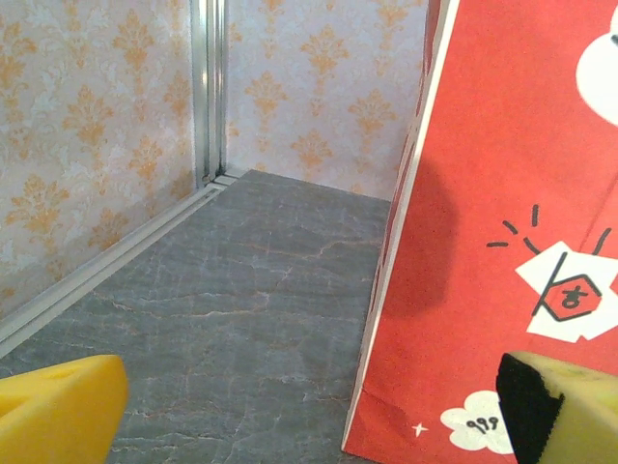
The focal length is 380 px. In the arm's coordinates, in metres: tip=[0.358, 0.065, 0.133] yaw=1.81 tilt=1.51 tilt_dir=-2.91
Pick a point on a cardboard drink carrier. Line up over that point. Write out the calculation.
Cardboard drink carrier: at (498, 263)
Spot straight below the gripper: below the picture
Gap right in the picture ≈ 0.061 m
Gap up in the picture ≈ 0.041 m
Picture right, in the arm's axes = (cos(yaw), sin(yaw)) = (cos(1.81), sin(1.81)) = (-0.237, 0.972)
Picture up, in the arm's axes = (-sin(yaw), cos(yaw)) = (-0.972, -0.237)
Move = gap right · picture right + gap up · picture up = 0.061 · (-0.237, 0.972) + 0.041 · (-0.972, -0.237) = (-0.054, 0.050) m
Target = tip + move = (0.358, 0.065) + (-0.054, 0.050) = (0.304, 0.115) m
Length of the move = √((-0.054)² + 0.050²) = 0.074 m
Lined up before moving (within 0.02 m)? 0.074 ≥ 0.02, so no
